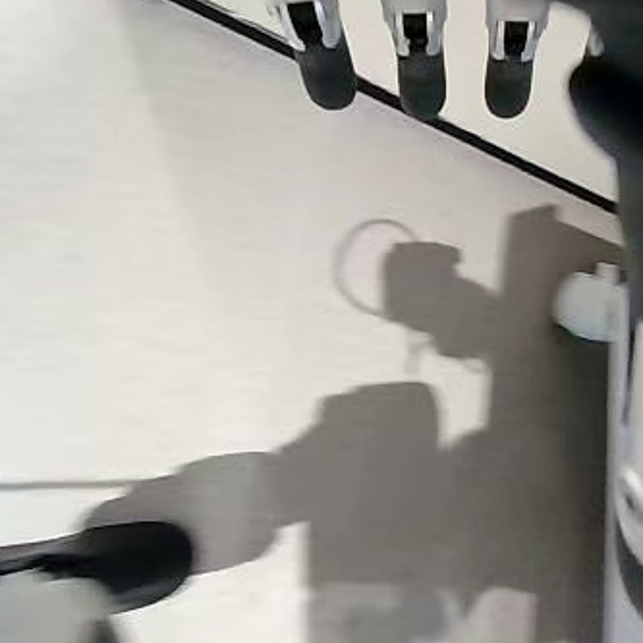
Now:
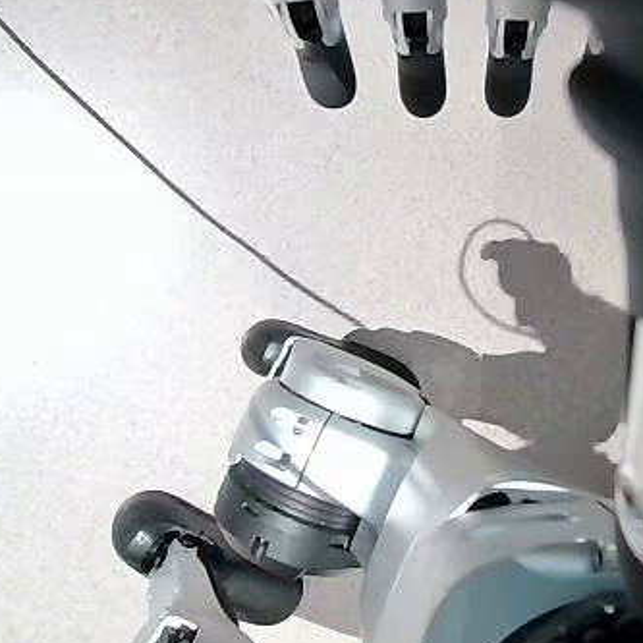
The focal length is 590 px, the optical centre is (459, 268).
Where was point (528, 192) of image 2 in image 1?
[262, 263]
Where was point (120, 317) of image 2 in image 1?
out of view
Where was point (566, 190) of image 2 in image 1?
[304, 246]
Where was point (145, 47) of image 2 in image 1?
out of view
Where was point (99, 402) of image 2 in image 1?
out of view
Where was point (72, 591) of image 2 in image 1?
out of view
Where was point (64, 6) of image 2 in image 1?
out of view
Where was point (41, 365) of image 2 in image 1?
out of view
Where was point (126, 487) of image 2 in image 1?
out of view
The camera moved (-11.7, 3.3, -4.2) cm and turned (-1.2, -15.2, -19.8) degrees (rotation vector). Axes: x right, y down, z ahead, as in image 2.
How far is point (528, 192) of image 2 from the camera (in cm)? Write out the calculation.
In image 1: (262, 263)
Lens distortion: small
With the camera's turn undone = (262, 263) rotated by (1.2, 15.2, 19.8) degrees = (437, 214)
Parallax in x = 437 − 528 = -91 px
Pixels from centre = 437 − 459 = -22 px
Depth = (focal length × move right − pixels from centre × move ahead) / parallax = (590 × (-11.7) − (-22) × (-4.2)) / (-91) = (-6903 − 92.4) / (-91) = -6995.4 / (-91) = 76.9 cm
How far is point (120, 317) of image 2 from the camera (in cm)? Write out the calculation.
In image 1: out of view, so can't triangulate
Estimated depth ≈ 55.1 cm
